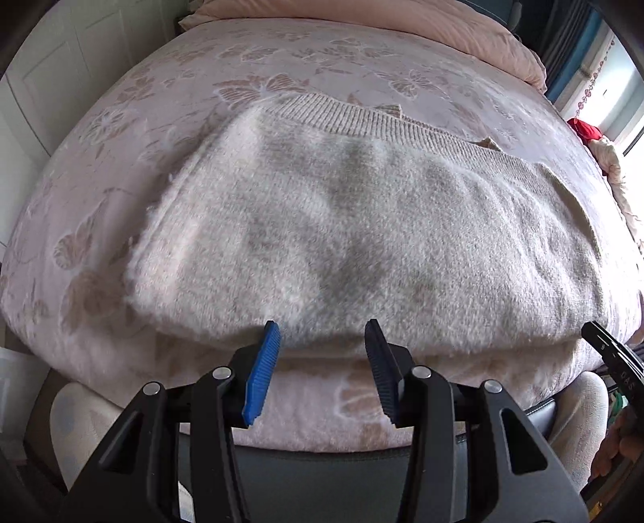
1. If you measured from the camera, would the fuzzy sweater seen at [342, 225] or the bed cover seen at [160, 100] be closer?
the fuzzy sweater
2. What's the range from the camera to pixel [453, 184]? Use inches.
7.1 inches
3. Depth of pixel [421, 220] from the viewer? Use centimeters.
16.0 centimeters
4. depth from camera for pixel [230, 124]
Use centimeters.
17.7 centimeters
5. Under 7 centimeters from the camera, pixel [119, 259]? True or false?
false
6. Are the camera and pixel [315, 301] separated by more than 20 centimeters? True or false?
false
